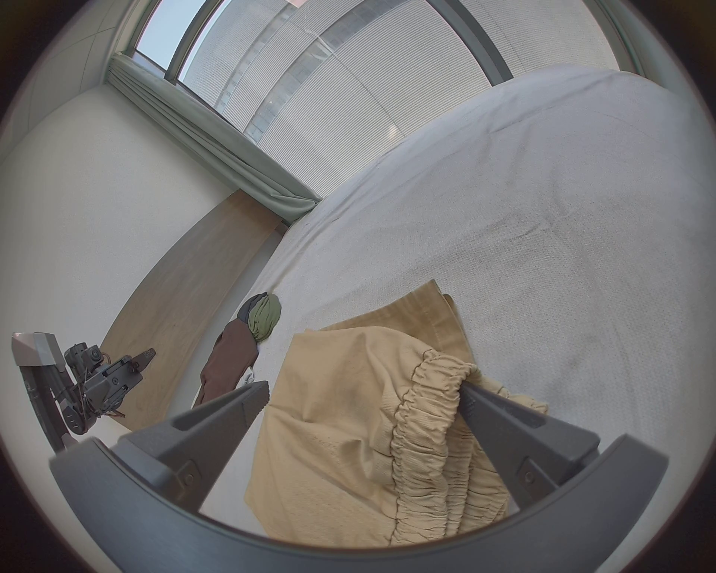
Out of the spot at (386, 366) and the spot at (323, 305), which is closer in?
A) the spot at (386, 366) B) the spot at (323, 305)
A) the spot at (386, 366)
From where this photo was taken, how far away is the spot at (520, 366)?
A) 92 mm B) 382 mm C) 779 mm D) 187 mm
A) 92 mm
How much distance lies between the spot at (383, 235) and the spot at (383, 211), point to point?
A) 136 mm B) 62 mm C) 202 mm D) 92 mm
D) 92 mm
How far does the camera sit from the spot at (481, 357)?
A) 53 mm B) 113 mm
B) 113 mm
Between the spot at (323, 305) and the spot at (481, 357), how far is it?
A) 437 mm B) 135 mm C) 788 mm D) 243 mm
D) 243 mm
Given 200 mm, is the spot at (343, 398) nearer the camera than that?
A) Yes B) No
A) Yes
